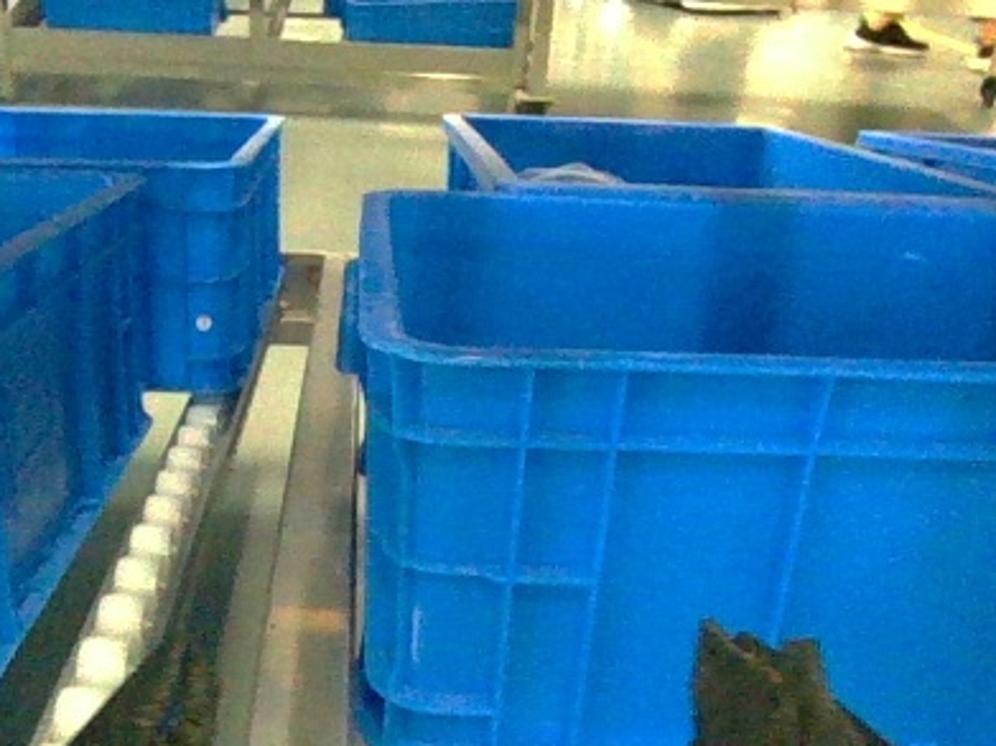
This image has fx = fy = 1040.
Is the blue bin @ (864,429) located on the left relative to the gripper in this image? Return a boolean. False
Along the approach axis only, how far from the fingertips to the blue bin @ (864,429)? About 20.1 cm along the axis.
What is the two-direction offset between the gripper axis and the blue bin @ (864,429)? You'd move 14.4 cm right and 8.9 cm down.
